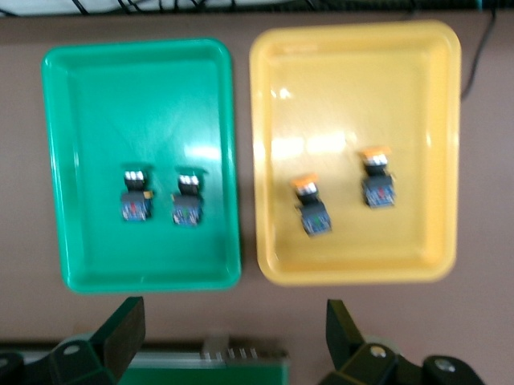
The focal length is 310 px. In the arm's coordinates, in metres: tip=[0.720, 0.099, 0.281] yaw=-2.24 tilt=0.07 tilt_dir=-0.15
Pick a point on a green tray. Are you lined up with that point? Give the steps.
Green tray: at (148, 104)
Where the gripper would land: (256, 227)
Gap right in the picture: about -0.147 m
Gap up in the picture: about 0.172 m
Picture right, in the arm's axes = (cos(yaw), sin(yaw)) = (cos(-2.24), sin(-2.24)) = (-0.620, -0.784)
Picture up, in the arm's axes = (-sin(yaw), cos(yaw)) = (0.784, -0.620)
Move = gap right * picture right + gap up * picture up = -0.147 * (-0.620, -0.784) + 0.172 * (0.784, -0.620) = (0.226, 0.009) m
Target = tip + move = (0.720, 0.099) + (0.226, 0.009) = (0.946, 0.108) m
Length of the move = sqrt(0.226^2 + 0.009^2) = 0.226 m
Lined up (within 0.02 m)? 0.226 >= 0.02, so no
